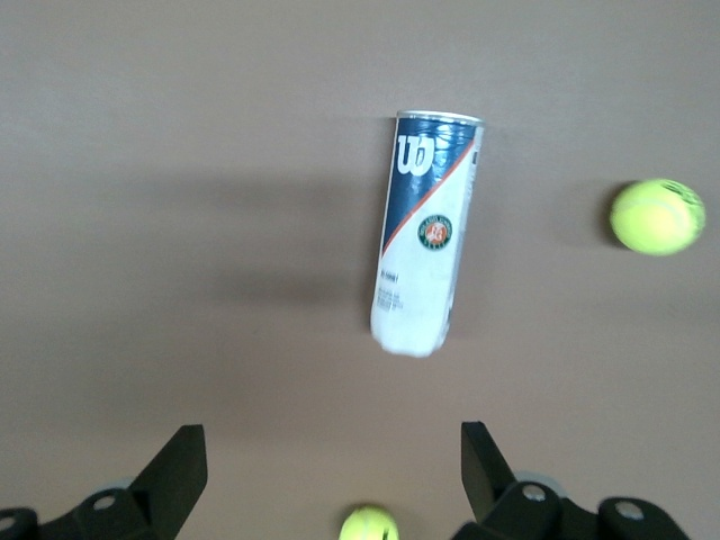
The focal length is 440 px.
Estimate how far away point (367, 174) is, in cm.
41.0
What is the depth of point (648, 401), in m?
0.462
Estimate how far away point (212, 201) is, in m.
0.422
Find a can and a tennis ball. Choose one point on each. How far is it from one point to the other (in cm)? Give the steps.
Can: pixel (435, 152), depth ≈ 33.5 cm
Tennis ball: pixel (656, 214), depth ≈ 35.8 cm
Offset across the image ≈ 19.3 cm
Depth offset = 35.8 - 33.5 = 2.3 cm
Total distance = sqrt(offset across the image^2 + depth offset^2) = sqrt(19.3^2 + 2.3^2) = 19.4 cm
